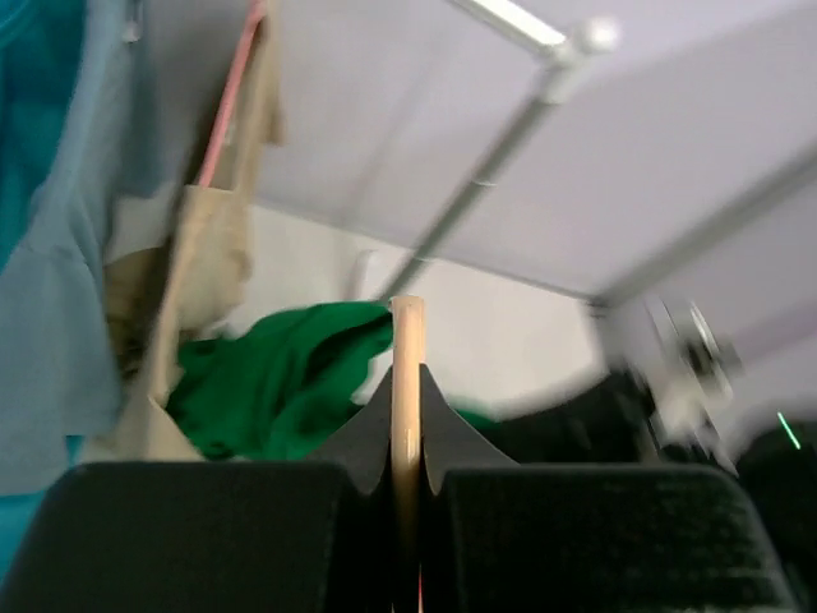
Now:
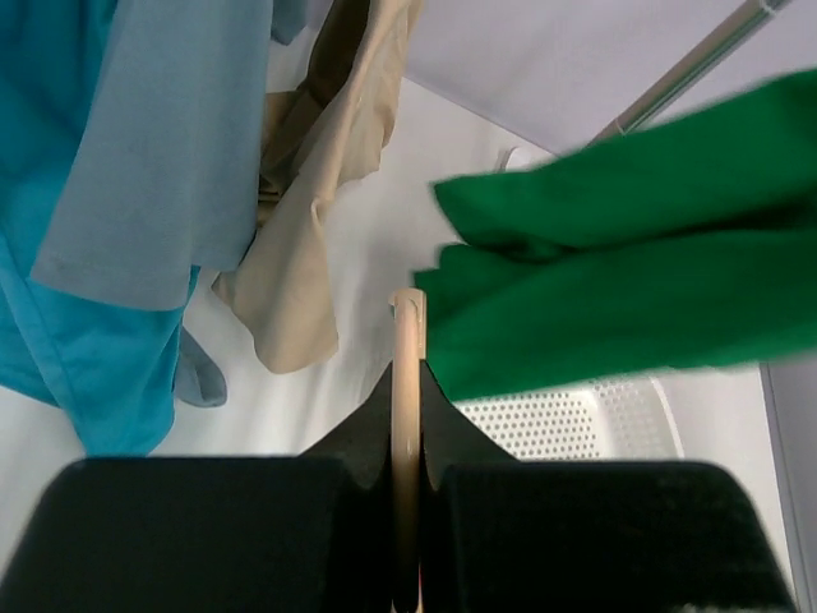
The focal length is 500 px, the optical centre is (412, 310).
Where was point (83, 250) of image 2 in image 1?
out of view
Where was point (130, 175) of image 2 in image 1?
[3, 403]
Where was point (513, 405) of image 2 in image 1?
hidden
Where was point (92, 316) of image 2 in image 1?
out of view
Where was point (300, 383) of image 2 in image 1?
hidden
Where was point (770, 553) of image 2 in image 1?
on the gripper
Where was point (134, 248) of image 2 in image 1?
[12, 449]
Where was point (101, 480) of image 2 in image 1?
on the gripper
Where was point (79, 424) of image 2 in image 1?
out of view
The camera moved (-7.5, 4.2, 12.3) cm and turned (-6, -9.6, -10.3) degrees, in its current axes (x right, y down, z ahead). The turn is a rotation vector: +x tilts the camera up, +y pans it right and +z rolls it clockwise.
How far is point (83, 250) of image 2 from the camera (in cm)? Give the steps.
Match in image 1: out of view, so can't triangulate
Depth by eye ≈ 25.2 cm
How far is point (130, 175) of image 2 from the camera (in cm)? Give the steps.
Match in image 1: (3, 403)
Lens distortion: small
Corrected for the turn = (3, 403) rotated by (6, 9.6, 10.3) degrees = (125, 284)
Parallax in y = 284 − 175 = 109 px
Pixels from centre = 284 − 310 = -26 px
Depth = (focal length × move down − pixels from centre × move ahead) ÷ parallax = (500 × 4.2 − (-26) × 12.3) ÷ 109 = (2100 − (-319.8)) ÷ 109 = 2419.8 ÷ 109 = 22.2 cm
